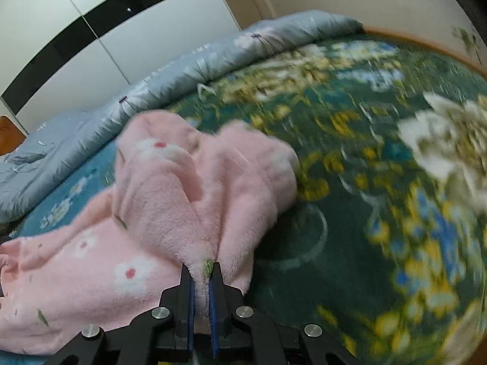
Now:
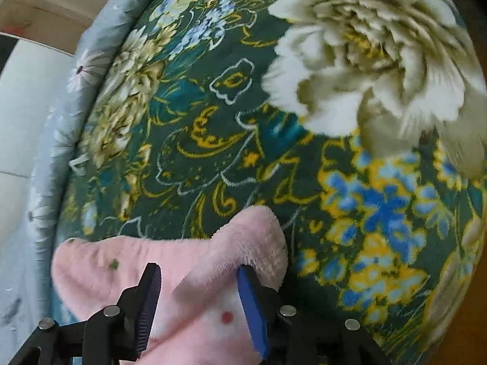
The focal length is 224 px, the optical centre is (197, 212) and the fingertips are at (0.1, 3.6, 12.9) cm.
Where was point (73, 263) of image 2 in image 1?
[164, 122]
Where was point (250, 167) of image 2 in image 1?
[366, 157]
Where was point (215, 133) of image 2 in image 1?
[350, 127]
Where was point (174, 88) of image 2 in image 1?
[330, 91]
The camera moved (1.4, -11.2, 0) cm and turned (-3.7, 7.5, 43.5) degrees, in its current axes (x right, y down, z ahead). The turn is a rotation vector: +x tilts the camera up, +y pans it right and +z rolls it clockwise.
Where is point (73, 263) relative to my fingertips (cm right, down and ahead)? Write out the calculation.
Match in image 1: (164, 122)
Lens distortion: too large to triangulate
Estimated depth ≈ 23.7 cm
Right of the camera ≈ -15.2 cm
Down from the camera ≈ 6.1 cm
From the fingertips = (right, down, depth) − fingertips = (-15.2, 6.1, 23.7) − (0.1, 3.6, 12.9) = (-15.3, 2.5, 10.8) cm
Would closing now pinch that exact spot? no
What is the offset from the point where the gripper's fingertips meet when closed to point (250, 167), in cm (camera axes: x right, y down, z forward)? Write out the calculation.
Match in image 1: (366, 157)
Lens distortion: too large to triangulate
Estimated depth ≈ 16.6 cm
Right of the camera = (x − centre x) × depth / focal length = (250 − 197) × 16.6 / 224 = 3.9 cm
Down from the camera = (y − centre y) × depth / focal length = (167 − 212) × 16.6 / 224 = -3.3 cm
From the fingertips = (right, down, depth) − fingertips = (3.9, -3.3, 16.6) − (0.1, 3.6, 12.9) = (3.8, -6.9, 3.7) cm
Would closing now pinch that exact spot? no
